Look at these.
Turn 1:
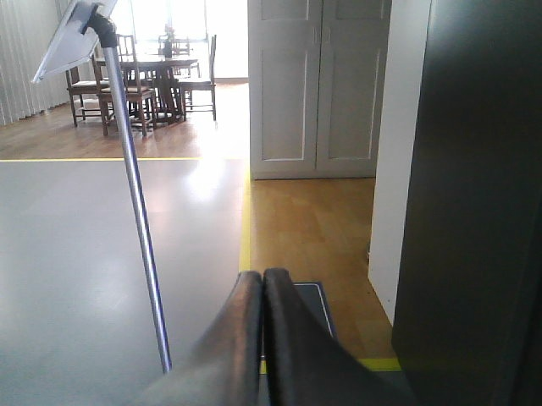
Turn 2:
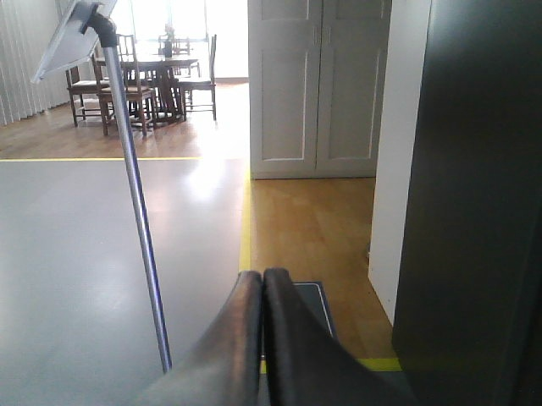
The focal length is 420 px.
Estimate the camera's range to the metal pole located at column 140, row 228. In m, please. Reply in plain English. The z-distance from the camera to the metal pole located at column 140, row 228 is 0.90 metres.
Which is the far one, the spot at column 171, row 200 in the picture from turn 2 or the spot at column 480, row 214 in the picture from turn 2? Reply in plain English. Checking the spot at column 171, row 200 in the picture from turn 2 against the spot at column 480, row 214 in the picture from turn 2, the farther from the camera turns out to be the spot at column 171, row 200 in the picture from turn 2.
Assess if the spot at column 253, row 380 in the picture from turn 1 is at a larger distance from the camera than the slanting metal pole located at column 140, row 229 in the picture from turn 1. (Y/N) N
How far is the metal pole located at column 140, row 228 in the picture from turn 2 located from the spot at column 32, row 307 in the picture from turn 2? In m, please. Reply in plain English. The Euclidean distance from the metal pole located at column 140, row 228 in the picture from turn 2 to the spot at column 32, row 307 in the picture from turn 2 measures 1.16 metres.
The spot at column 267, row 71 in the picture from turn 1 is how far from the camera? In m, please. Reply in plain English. The distance between the lens and the spot at column 267, row 71 in the picture from turn 1 is 2.50 metres.
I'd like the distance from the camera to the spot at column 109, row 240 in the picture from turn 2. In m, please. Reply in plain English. The photo places the spot at column 109, row 240 in the picture from turn 2 at a depth of 2.15 metres.
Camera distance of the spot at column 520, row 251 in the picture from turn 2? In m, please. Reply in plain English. The photo places the spot at column 520, row 251 in the picture from turn 2 at a depth of 0.70 metres.
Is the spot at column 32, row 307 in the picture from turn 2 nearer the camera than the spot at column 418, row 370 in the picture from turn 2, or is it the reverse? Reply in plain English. The nearer to the camera, of the spot at column 32, row 307 in the picture from turn 2 and the spot at column 418, row 370 in the picture from turn 2, is the spot at column 418, row 370 in the picture from turn 2.
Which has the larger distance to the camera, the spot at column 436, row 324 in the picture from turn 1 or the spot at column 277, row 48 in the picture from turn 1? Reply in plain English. Of the spot at column 436, row 324 in the picture from turn 1 and the spot at column 277, row 48 in the picture from turn 1, the one with the larger depth is the spot at column 277, row 48 in the picture from turn 1.
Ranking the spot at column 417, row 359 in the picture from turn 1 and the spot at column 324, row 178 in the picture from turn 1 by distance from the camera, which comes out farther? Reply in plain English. Between the spot at column 417, row 359 in the picture from turn 1 and the spot at column 324, row 178 in the picture from turn 1, the object deeper in the scene is the spot at column 324, row 178 in the picture from turn 1.
